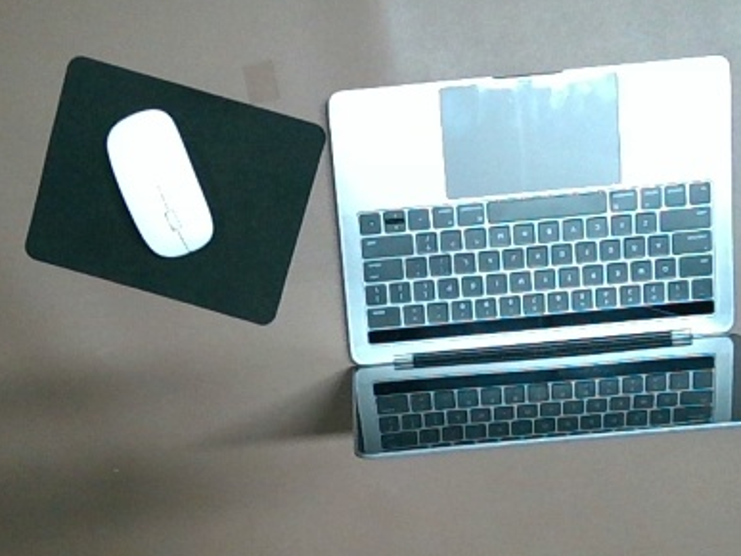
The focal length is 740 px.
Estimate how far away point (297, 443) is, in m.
0.605
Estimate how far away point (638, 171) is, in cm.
56.4
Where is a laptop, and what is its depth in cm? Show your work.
Location: (537, 254)
Edges: (344, 273), (729, 238)
Apparent size = sqrt((729 - 344)**2 + (273 - 238)**2) = 387 px
True size ~ 29.9 cm
Depth = focal length * true size / apparent size = 740 * 29.9 / 387 = 57.2 cm
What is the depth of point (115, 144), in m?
0.556
